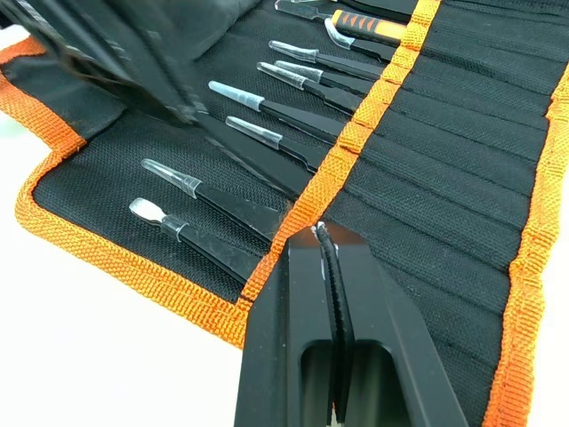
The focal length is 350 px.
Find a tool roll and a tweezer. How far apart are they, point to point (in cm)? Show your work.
Tool roll: at (460, 168), depth ≈ 13.0 cm
Tweezer: at (336, 98), depth ≈ 14.9 cm
Offset in the image plane ≈ 5.4 cm
Depth offset = 14.9 - 13.0 = 1.9 cm
Total distance = sqrt(offset in the image plane^2 + depth offset^2) = sqrt(5.4^2 + 1.9^2) = 5.7 cm
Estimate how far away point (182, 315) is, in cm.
10.5
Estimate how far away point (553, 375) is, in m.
0.089
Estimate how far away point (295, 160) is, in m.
0.135
